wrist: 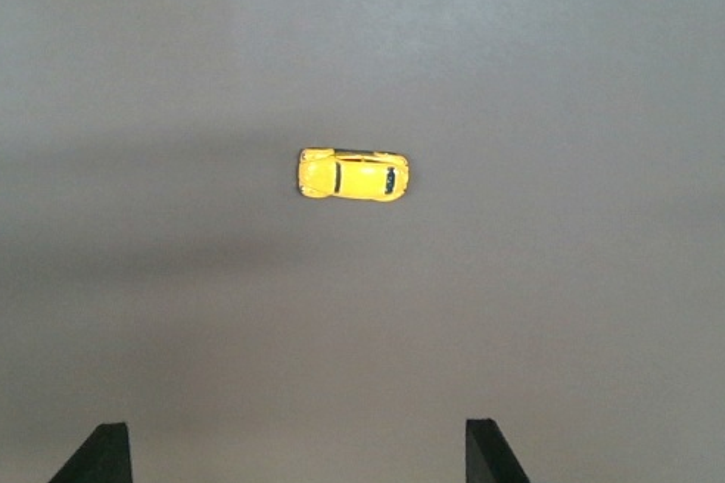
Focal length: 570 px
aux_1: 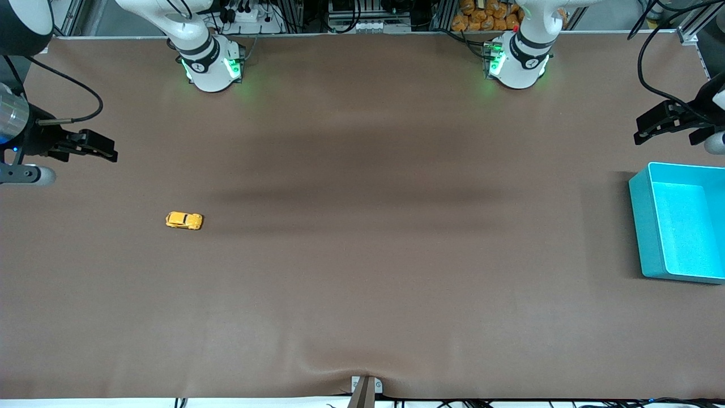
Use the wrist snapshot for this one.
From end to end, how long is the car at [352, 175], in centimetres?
10.8 cm

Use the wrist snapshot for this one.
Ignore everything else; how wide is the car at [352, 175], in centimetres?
4.5 cm

